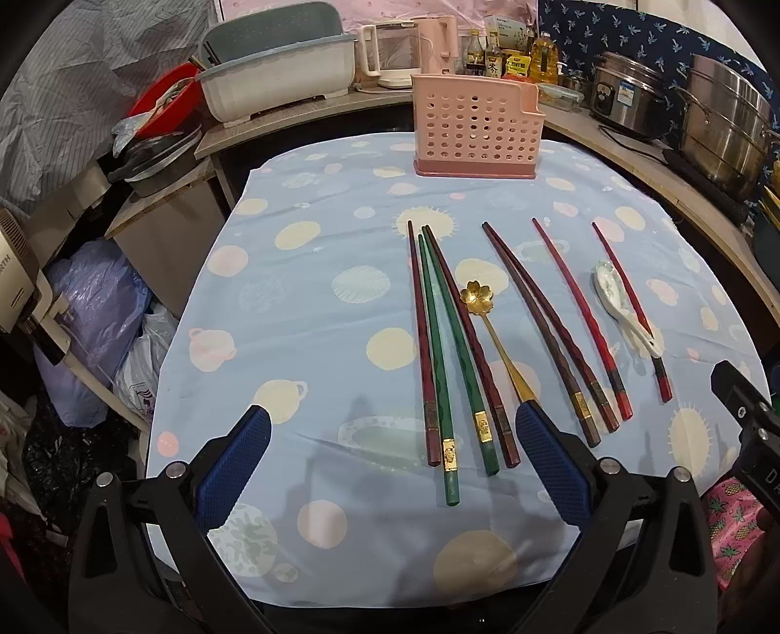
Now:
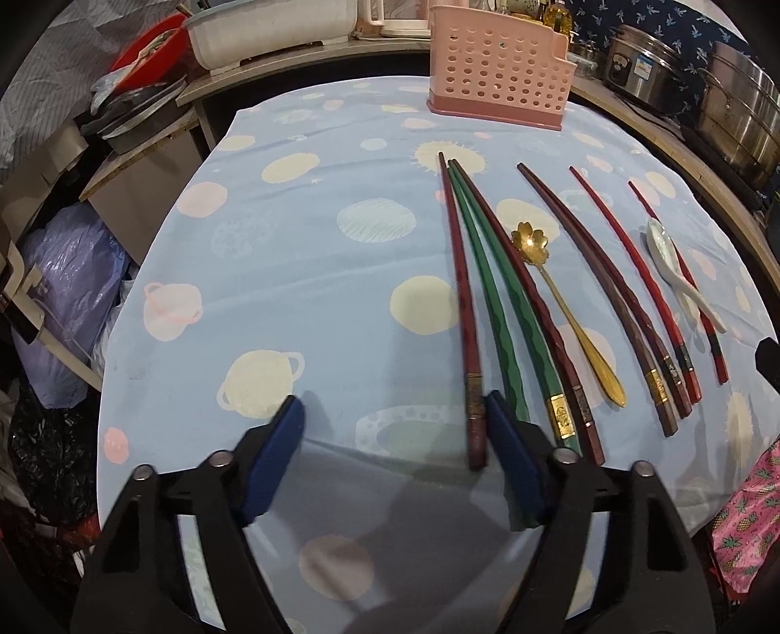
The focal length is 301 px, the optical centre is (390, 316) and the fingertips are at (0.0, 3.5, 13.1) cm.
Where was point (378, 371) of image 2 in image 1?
[356, 394]
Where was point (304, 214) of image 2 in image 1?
[308, 279]
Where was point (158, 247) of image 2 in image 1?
[196, 300]
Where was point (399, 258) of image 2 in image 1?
[375, 314]
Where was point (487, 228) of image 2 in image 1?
[444, 287]
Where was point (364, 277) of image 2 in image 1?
[350, 329]
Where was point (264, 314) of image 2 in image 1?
[280, 355]
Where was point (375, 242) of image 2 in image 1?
[358, 302]
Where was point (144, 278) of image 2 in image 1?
[187, 324]
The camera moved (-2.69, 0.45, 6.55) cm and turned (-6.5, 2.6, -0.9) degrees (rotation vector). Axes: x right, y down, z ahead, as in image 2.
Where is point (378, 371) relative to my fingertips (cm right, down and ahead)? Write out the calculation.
Same point in image 1: (356, 394)
Lens distortion: small
Without the rotation = (356, 394) rotated by (6.5, -2.6, 0.9) degrees = (342, 358)
Shift in x = 342 − 378 = -36 px
Pixels from centre = 342 − 390 = -48 px
Depth = (focal length × move right − pixels from centre × move ahead) ÷ shift = (301 × (-2.69) − (-48) × 6.55) ÷ (-36) = (-809.69 − (-314.4)) ÷ (-36) = -495.29 ÷ (-36) = 13.8 cm
Right of the camera = (x − centre x) × depth ÷ focal length = (378 − 390) × 13.8 ÷ 301 = -0.6 cm
Down from the camera = (y − centre y) × depth ÷ focal length = (371 − 316) × 13.8 ÷ 301 = 2.5 cm
From the fingertips = (right, down, depth) − fingertips = (-0.6, 2.5, 13.8) − (0.0, 3.5, 13.1) = (-0.6, -1.0, 0.7) cm
Between the fingers? maybe
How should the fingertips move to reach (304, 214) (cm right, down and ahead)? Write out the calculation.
Same point in image 1: (308, 279)
Lens distortion: too large to triangulate
Estimated depth ≈ 18.9 cm
Right of the camera ≈ -5.8 cm
Down from the camera ≈ -6.9 cm
From the fingertips = (right, down, depth) − fingertips = (-5.8, -6.9, 18.9) − (0.0, 3.5, 13.1) = (-5.8, -10.4, 5.8) cm
Between the fingers? no
